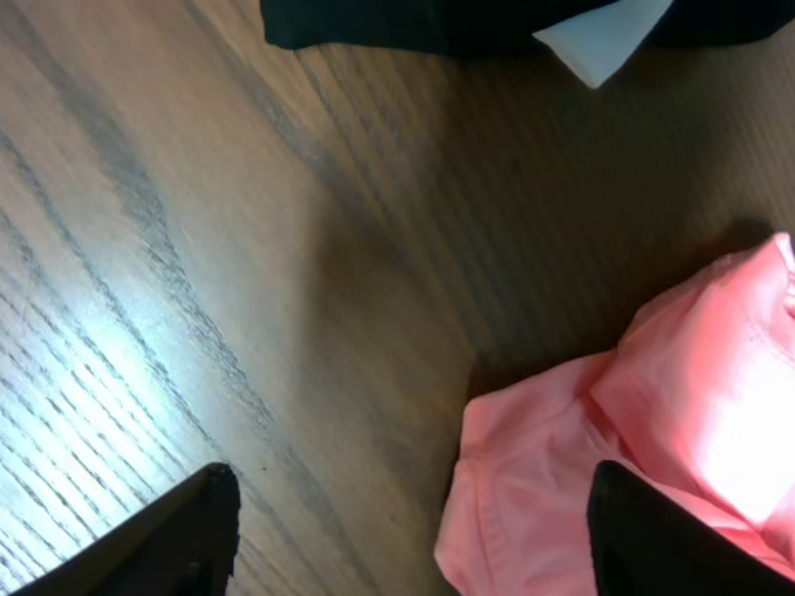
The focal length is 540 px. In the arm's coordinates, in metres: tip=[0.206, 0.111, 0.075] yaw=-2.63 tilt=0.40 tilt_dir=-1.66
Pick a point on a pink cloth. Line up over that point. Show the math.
Pink cloth: at (714, 404)
Going straight down, the gripper lands at: (340, 365)
Offset right in the image: about 0.122 m
Offset up in the image: about -0.011 m
Image right, in the arm's axes = (cos(yaw), sin(yaw)) = (cos(-2.63), sin(-2.63)) = (-0.872, -0.490)
Image up, in the arm's axes = (-sin(yaw), cos(yaw)) = (0.490, -0.872)
Move = offset right * image right + offset up * image up = 0.122 * (-0.872, -0.490) + (-0.011) * (0.490, -0.872) = (-0.112, -0.050) m
Target = tip + move = (0.206, 0.111) + (-0.112, -0.050) = (0.094, 0.061) m
Length of the move = sqrt((-0.112)^2 + (-0.050)^2) = 0.123 m
Already lined up (within 0.02 m)? 0.123 >= 0.02, so no
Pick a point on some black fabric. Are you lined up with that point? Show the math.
Black fabric: at (452, 33)
Going straight down, the gripper lands at: (340, 365)
Offset right in the image: about 0.032 m
Offset up in the image: about 0.104 m
Image right, in the arm's axes = (cos(yaw), sin(yaw)) = (cos(-2.63), sin(-2.63)) = (-0.872, -0.490)
Image up, in the arm's axes = (-sin(yaw), cos(yaw)) = (0.490, -0.872)
Move = offset right * image right + offset up * image up = 0.032 * (-0.872, -0.490) + 0.104 * (0.490, -0.872) = (0.023, -0.106) m
Target = tip + move = (0.206, 0.111) + (0.023, -0.106) = (0.229, 0.005) m
Length of the move = sqrt(0.023^2 + (-0.106)^2) = 0.108 m
Lined up (within 0.02 m)? 0.108 >= 0.02, so no
